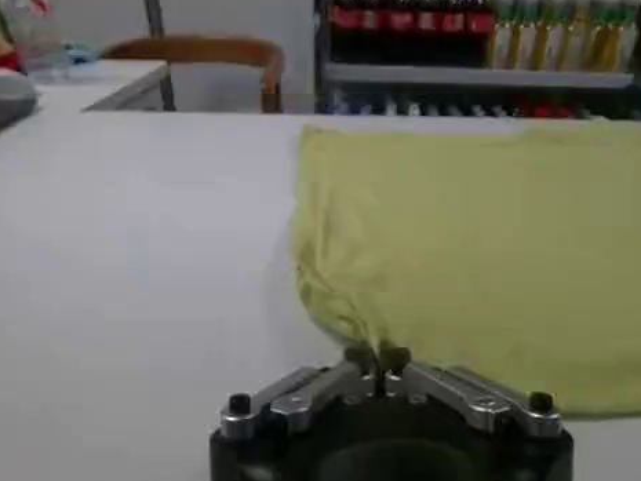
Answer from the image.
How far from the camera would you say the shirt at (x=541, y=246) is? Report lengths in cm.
33.0 cm.
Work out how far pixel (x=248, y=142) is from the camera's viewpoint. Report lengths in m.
0.534 m.
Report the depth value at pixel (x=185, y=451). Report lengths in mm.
196 mm.
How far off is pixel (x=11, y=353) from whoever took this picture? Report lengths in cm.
24.7 cm.
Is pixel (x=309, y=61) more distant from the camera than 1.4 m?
Yes.
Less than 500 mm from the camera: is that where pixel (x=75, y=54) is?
No.
